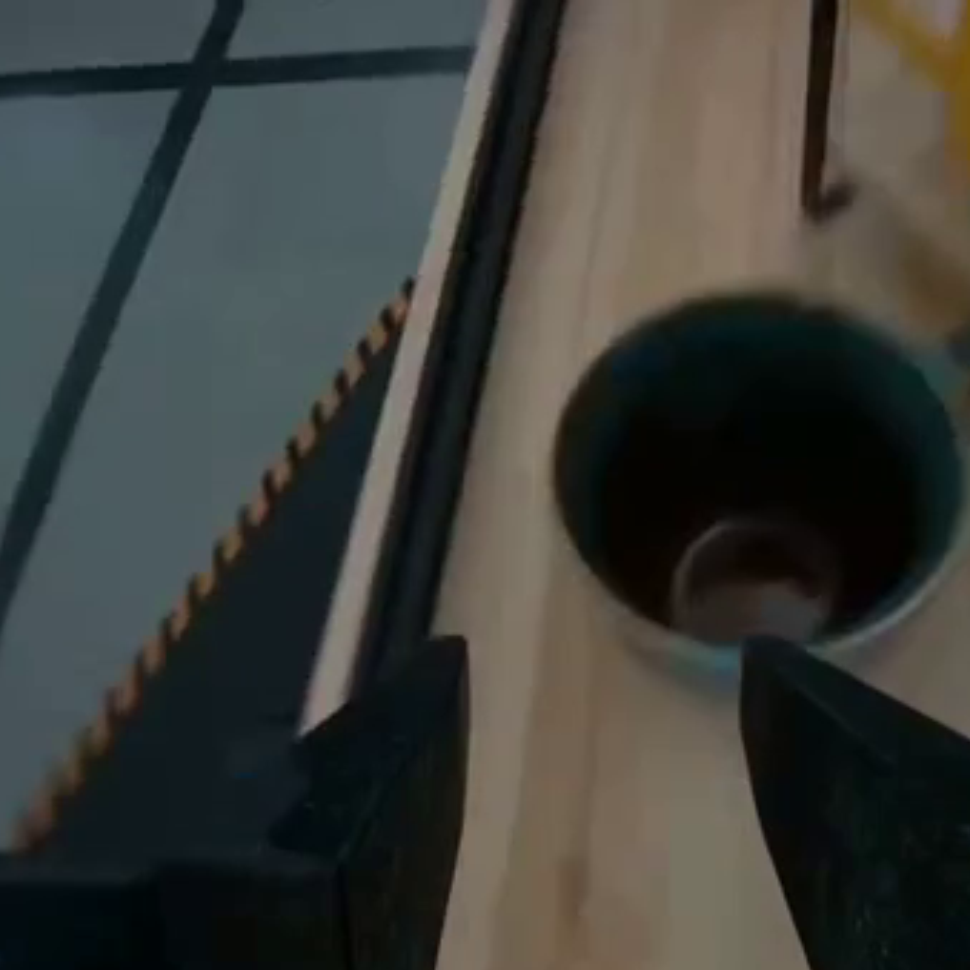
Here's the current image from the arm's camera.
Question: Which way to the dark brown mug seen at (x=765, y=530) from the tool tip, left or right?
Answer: right

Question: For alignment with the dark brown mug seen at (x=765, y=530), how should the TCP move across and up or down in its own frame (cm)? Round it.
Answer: right by 6 centimetres; down by 5 centimetres

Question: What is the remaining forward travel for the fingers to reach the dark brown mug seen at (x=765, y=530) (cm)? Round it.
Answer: ~18 centimetres

